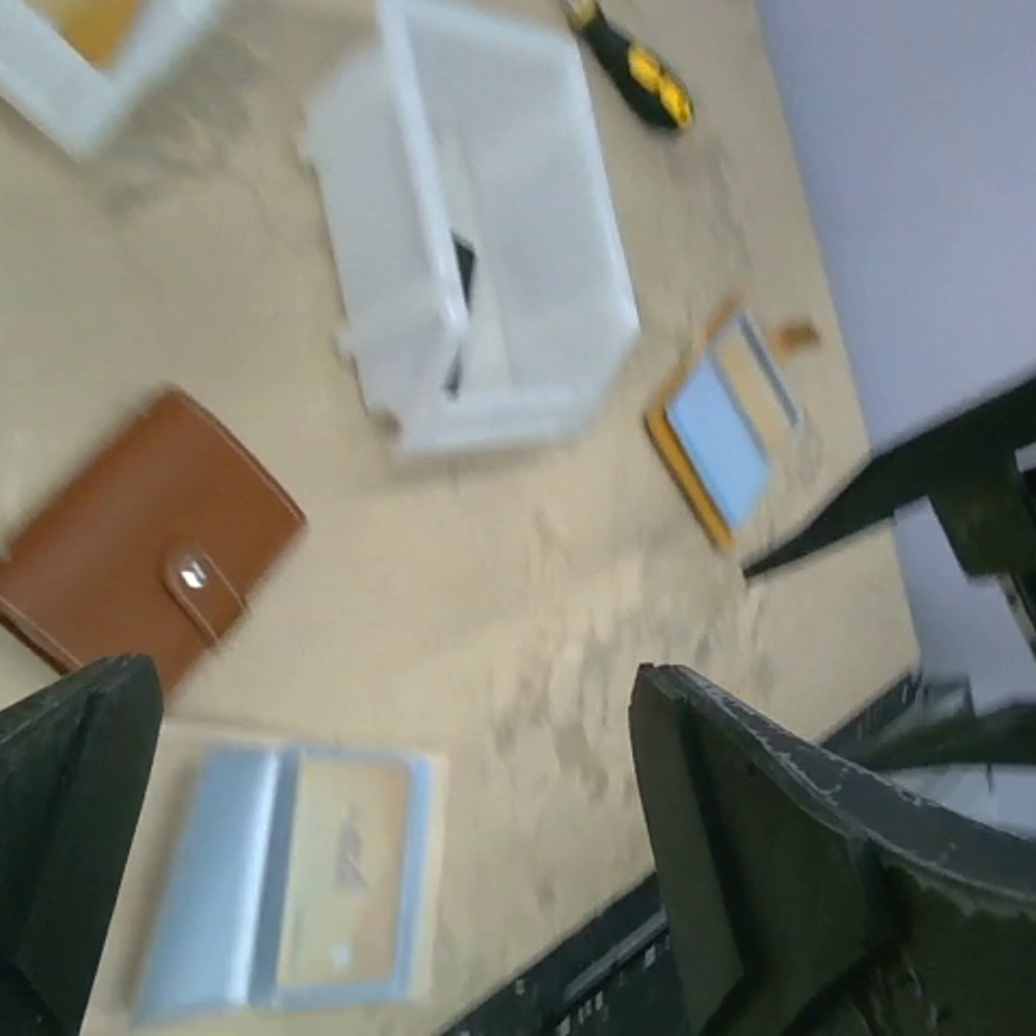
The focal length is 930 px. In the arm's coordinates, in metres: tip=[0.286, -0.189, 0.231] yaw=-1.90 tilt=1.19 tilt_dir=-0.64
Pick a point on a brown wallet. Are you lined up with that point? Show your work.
Brown wallet: at (126, 577)
Going straight down, the gripper lands at: (19, 717)
Offset right in the picture ≈ 0.025 m
Offset up in the picture ≈ 0.049 m
Picture right, in the arm's axes = (cos(yaw), sin(yaw)) = (cos(-1.90), sin(-1.90)) = (-0.323, -0.946)
Picture up, in the arm's axes = (-sin(yaw), cos(yaw)) = (0.946, -0.323)
Move = offset right × picture right + offset up × picture up = 0.025 × (-0.323, -0.946) + 0.049 × (0.946, -0.323) = (0.038, -0.039) m
New position = tip + move = (0.286, -0.189) + (0.038, -0.039) = (0.324, -0.228) m
Distance to move = √(0.038² + (-0.039)²) = 0.054 m
Lined up (within 0.02 m)? 0.054 ≥ 0.02, so no
